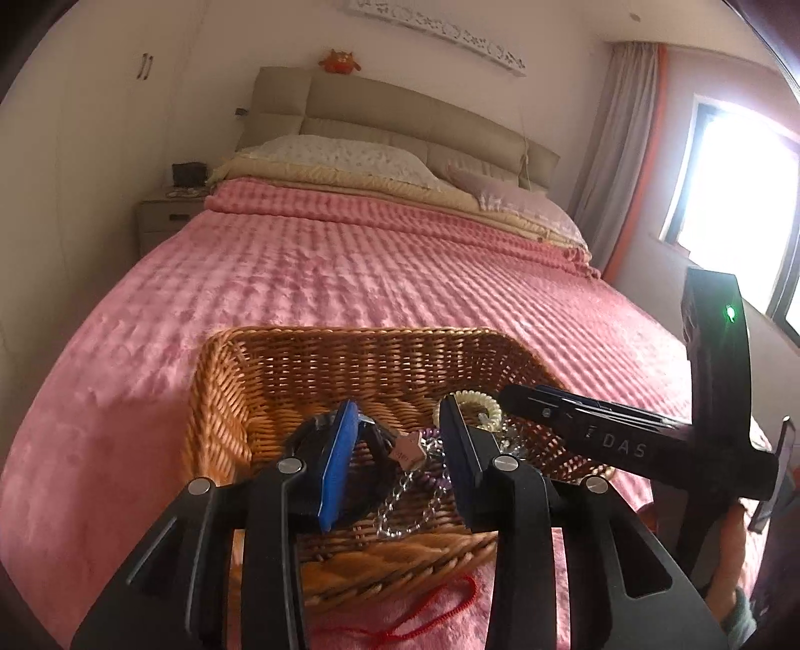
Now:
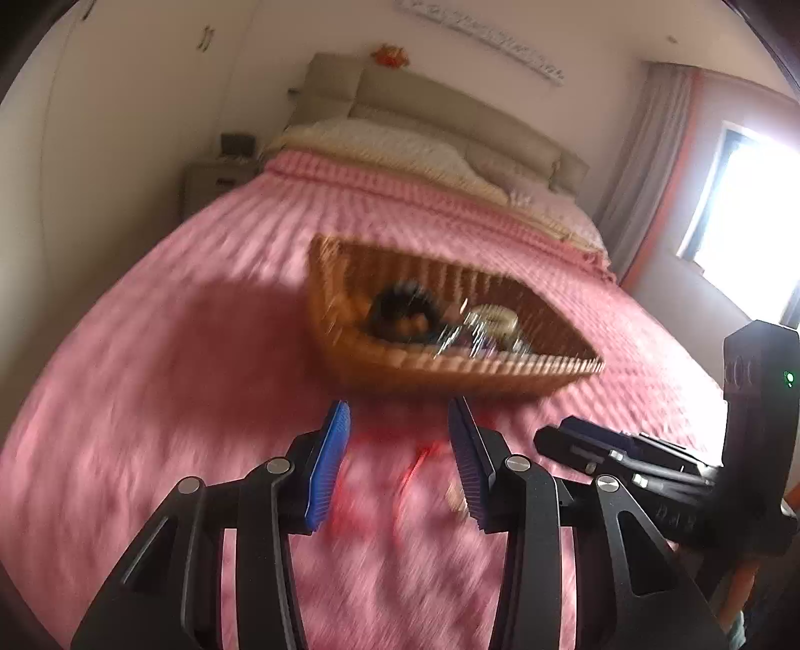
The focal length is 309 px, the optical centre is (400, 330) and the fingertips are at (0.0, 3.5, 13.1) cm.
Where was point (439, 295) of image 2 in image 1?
[393, 388]
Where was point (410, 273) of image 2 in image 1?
[350, 358]
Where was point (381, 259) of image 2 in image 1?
[308, 347]
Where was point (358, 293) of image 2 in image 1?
[280, 404]
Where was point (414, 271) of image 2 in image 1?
[356, 355]
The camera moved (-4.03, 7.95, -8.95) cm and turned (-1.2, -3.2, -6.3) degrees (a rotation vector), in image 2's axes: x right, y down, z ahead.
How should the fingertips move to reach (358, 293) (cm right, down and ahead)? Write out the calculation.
Match in image 1: (280, 404)
Lens distortion: small
With the camera's turn undone = (280, 404) rotated by (1.2, 3.2, 6.3) degrees = (293, 383)
Disparity in y = 383 - 293 = 90 px
Pixels from centre = 383 - 330 = 53 px
Depth = (focal length * move down - pixels from centre * move ahead) / disparity = (309 * 7.95 - 53 * (-8.95)) / 90 = (2456.55 - (-474.35)) / 90 = 2930.9 / 90 = 32.6 cm
Right of the camera = (x - centre x) * depth / focal length = (358 - 400) * 32.6 / 309 = -4.4 cm
Down from the camera = (y - centre y) * depth / focal length = (293 - 330) * 32.6 / 309 = -3.9 cm
Offset = (right, down, depth) - fingertips = (-4.4, -3.9, 32.6) - (0.0, 3.5, 13.1) = (-4.4, -7.4, 19.5) cm
Would closing now pinch that exact spot? no
